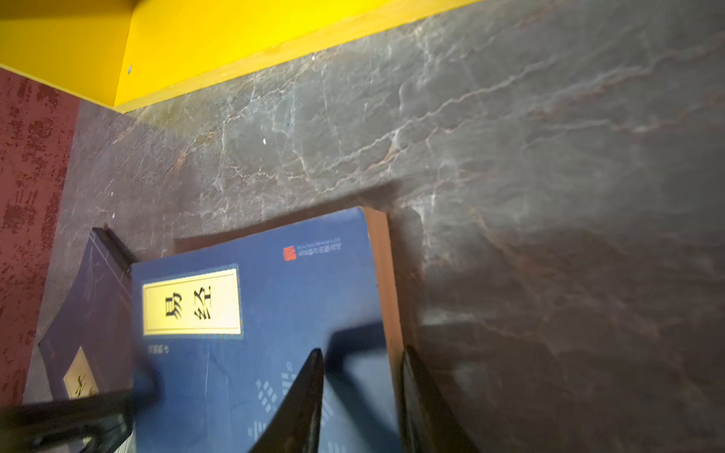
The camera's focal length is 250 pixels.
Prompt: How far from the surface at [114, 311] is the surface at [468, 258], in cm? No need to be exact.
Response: 29 cm

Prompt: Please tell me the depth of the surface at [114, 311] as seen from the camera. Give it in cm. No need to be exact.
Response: 22 cm

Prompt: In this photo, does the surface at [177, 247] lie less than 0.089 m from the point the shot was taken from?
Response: No

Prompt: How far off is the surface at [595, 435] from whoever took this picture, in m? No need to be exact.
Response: 0.07 m

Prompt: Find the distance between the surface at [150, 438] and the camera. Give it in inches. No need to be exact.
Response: 6 in

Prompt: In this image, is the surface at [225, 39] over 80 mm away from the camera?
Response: Yes

